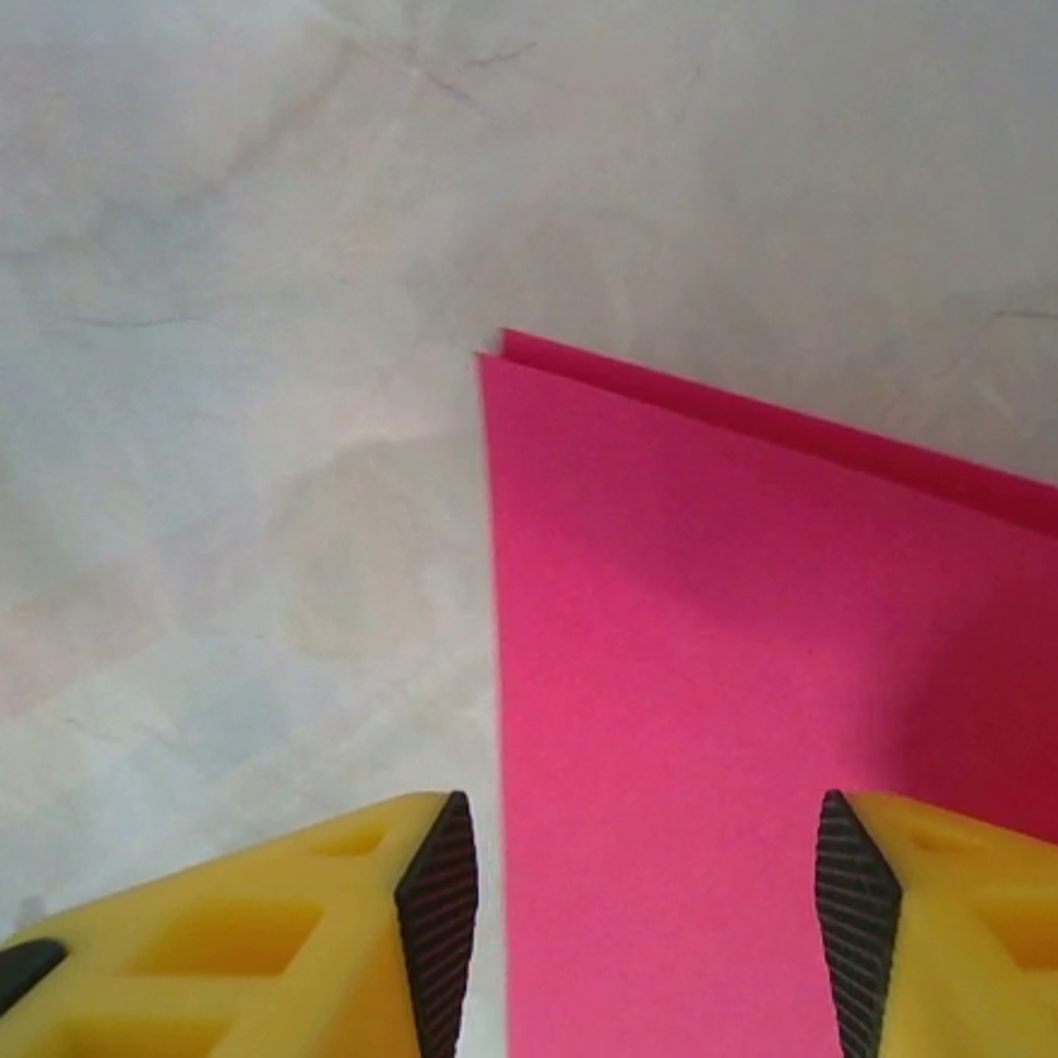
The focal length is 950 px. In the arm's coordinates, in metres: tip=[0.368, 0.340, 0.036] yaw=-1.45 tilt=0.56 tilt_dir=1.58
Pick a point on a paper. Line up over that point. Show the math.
Paper: pixel (751, 623)
Spot straight below the gripper: (744, 723)
Error right in the picture ~ 0.001 m
Error up in the picture ~ 0.014 m
Picture right, in the arm's axes = (cos(yaw), sin(yaw)) = (cos(-1.45), sin(-1.45)) = (0.121, -0.993)
Picture up, in the arm's axes = (-sin(yaw), cos(yaw)) = (0.993, 0.121)
Move = error right * picture right + error up * picture up = 0.001 * (0.121, -0.993) + 0.014 * (0.993, 0.121) = (0.014, 0.001) m
New position = tip + move = (0.368, 0.340) + (0.014, 0.001) = (0.382, 0.341) m
Distance to move = sqrt(0.014**2 + 0.001**2) = 0.014 m
Lined up before moving (within 0.02 m)? 0.014 < 0.02, so yes
